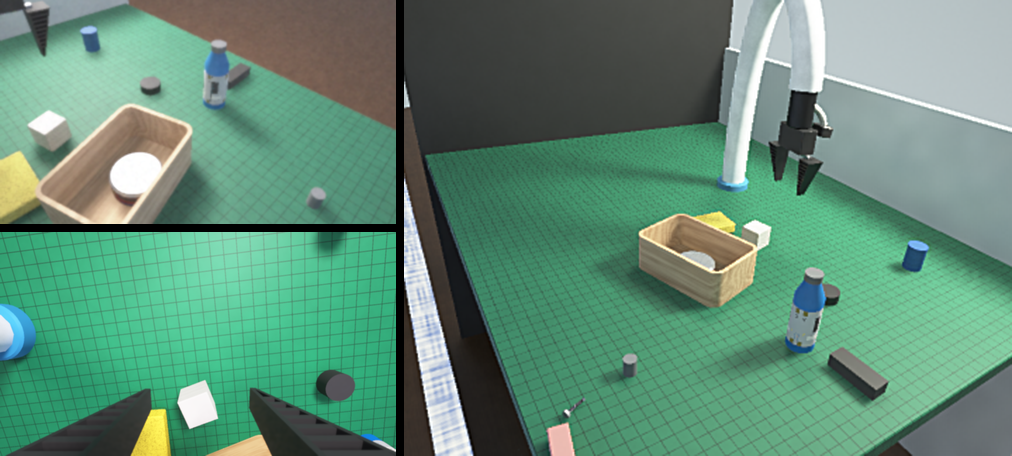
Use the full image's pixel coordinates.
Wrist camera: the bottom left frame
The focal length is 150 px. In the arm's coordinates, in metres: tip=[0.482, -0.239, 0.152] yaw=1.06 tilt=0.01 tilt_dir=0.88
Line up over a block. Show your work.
Block: at (197, 405)
Spot straight below the gripper: (198, 357)
Error right in the picture ~ -0.004 m
Error up in the picture ~ -0.060 m
Picture right, in the arm's axes = (cos(yaw), sin(yaw)) = (cos(1.06), sin(1.06)) = (0.489, 0.872)
Picture up, in the arm's axes = (-sin(yaw), cos(yaw)) = (-0.872, 0.489)
Move = error right * picture right + error up * picture up = -0.004 * (0.489, 0.872) + (-0.060) * (-0.872, 0.489) = (0.050, -0.033) m
Target = tip + move = (0.482, -0.239) + (0.050, -0.033) = (0.532, -0.272) m
Length of the move = sqrt(0.050**2 + (-0.033)**2) = 0.060 m
Lined up before moving (within 0.02 m)? 0.060 >= 0.02, so no
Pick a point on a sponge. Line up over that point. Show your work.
Sponge: at (154, 435)
Spot straight below the gripper: (198, 357)
Error right in the picture ~ -0.075 m
Error up in the picture ~ -0.126 m
Picture right, in the arm's axes = (cos(yaw), sin(yaw)) = (cos(1.06), sin(1.06)) = (0.489, 0.872)
Picture up, in the arm's axes = (-sin(yaw), cos(yaw)) = (-0.872, 0.489)
Move = error right * picture right + error up * picture up = -0.075 * (0.489, 0.872) + (-0.126) * (-0.872, 0.489) = (0.073, -0.127) m
Target = tip + move = (0.482, -0.239) + (0.073, -0.127) = (0.555, -0.366) m
Length of the move = sqrt(0.073**2 + (-0.127)**2) = 0.146 m
Lined up before moving (within 0.02 m)? 0.146 >= 0.02, so no
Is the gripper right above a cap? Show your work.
Cap: at (335, 385)
Spot straight below the gripper: (198, 357)
Error right in the picture ~ 0.221 m
Error up in the picture ~ -0.045 m
Picture right, in the arm's axes = (cos(yaw), sin(yaw)) = (cos(1.06), sin(1.06)) = (0.489, 0.872)
Picture up, in the arm's axes = (-sin(yaw), cos(yaw)) = (-0.872, 0.489)
Move = error right * picture right + error up * picture up = 0.221 * (0.489, 0.872) + (-0.045) * (-0.872, 0.489) = (0.147, 0.171) m
Target = tip + move = (0.482, -0.239) + (0.147, 0.171) = (0.629, -0.068) m
Length of the move = sqrt(0.147**2 + 0.171**2) = 0.225 m
Lined up (within 0.02 m)? 0.225 >= 0.02, so no
